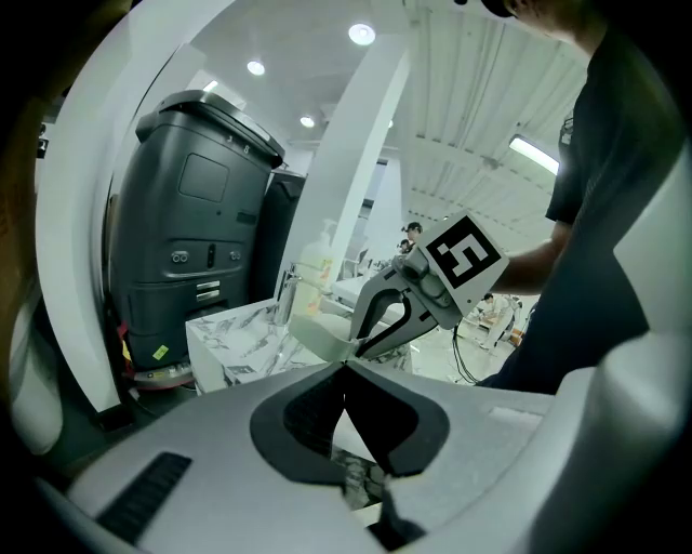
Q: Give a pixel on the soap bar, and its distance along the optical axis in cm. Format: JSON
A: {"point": null, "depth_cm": null}
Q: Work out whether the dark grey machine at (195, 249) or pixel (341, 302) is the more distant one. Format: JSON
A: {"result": "pixel (341, 302)"}
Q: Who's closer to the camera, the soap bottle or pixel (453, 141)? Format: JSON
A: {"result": "soap bottle"}
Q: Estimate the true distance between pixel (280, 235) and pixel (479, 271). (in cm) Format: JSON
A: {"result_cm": 94.4}
